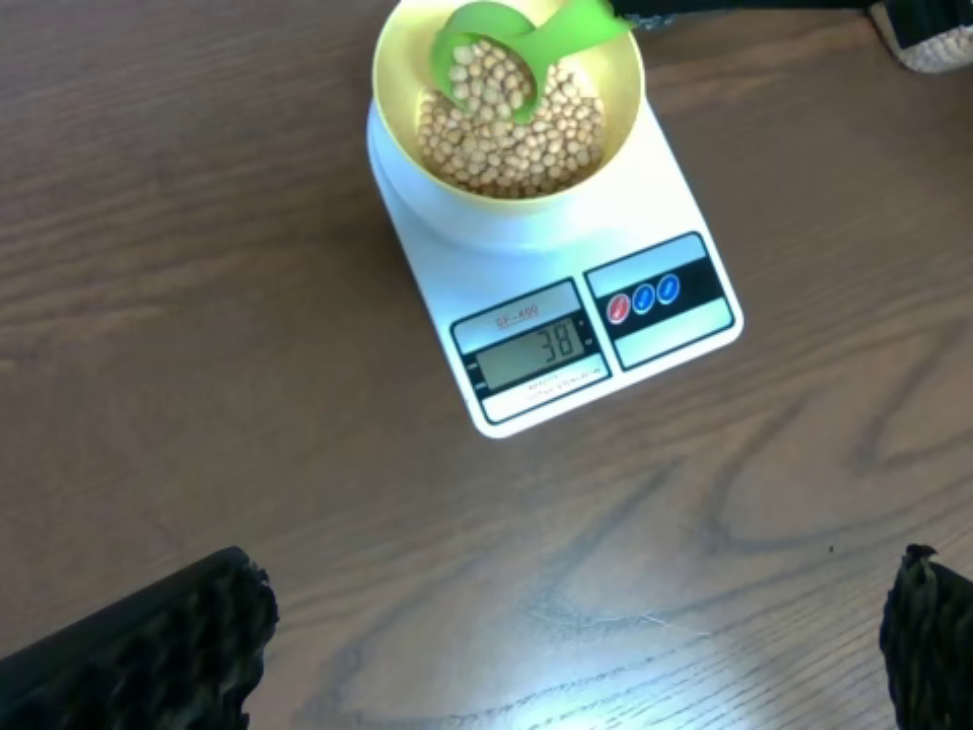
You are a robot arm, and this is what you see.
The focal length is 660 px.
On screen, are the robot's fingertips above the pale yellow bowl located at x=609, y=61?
nope

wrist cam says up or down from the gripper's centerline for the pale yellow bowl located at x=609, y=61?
up

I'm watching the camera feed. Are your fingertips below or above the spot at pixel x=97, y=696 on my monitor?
above

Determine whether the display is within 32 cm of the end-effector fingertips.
yep

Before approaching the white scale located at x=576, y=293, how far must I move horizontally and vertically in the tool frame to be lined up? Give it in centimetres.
left: 0.4 cm; down: 4.2 cm

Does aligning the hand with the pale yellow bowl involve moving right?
yep

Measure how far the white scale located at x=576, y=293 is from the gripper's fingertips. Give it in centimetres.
25.1 cm

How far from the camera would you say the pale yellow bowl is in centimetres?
31.4 cm

